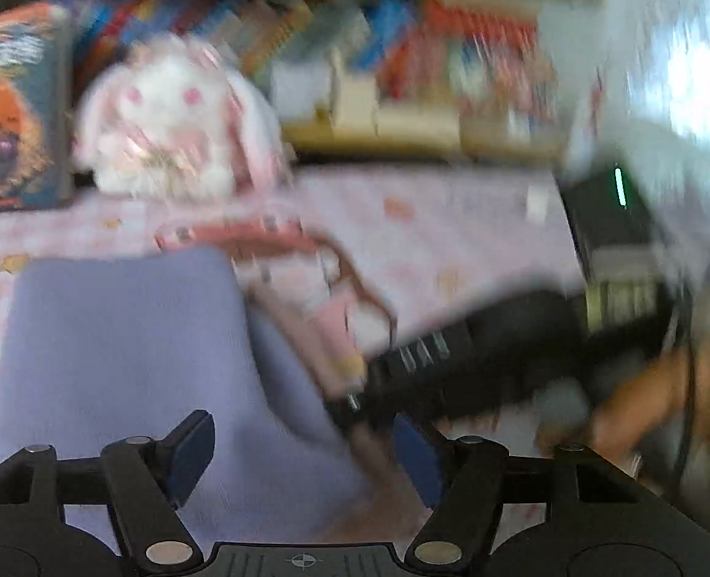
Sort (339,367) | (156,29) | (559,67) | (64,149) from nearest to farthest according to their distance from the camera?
1. (339,367)
2. (64,149)
3. (156,29)
4. (559,67)

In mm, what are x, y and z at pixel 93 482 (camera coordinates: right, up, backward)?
(-54, -40, -78)

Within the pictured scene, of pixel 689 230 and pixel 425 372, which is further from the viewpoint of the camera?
pixel 689 230

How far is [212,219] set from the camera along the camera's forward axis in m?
0.438

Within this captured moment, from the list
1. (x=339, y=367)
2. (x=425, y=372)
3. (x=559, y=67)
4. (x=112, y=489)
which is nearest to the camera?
(x=112, y=489)

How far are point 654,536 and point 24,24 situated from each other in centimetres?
57.3

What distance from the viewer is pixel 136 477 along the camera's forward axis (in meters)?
0.075

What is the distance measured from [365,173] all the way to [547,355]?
454 millimetres

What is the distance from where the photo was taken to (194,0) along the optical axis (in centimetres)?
46.1

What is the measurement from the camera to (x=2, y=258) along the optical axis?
0.347m

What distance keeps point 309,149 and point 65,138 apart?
298 mm

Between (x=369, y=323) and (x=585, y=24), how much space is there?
0.601 metres

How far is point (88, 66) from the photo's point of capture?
1.472 feet

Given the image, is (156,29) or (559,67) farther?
(559,67)

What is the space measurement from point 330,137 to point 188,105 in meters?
0.211

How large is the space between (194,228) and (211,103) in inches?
4.97

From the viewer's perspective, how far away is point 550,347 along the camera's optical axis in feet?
0.501

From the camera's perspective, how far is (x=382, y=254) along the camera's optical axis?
0.423 m

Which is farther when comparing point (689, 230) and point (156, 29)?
point (156, 29)

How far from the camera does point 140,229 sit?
0.409m

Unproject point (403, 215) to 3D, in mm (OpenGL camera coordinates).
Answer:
(53, 79, -492)

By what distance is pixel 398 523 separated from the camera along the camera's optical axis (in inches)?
8.29

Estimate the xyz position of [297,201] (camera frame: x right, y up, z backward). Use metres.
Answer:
(-0.061, 0.095, -0.488)
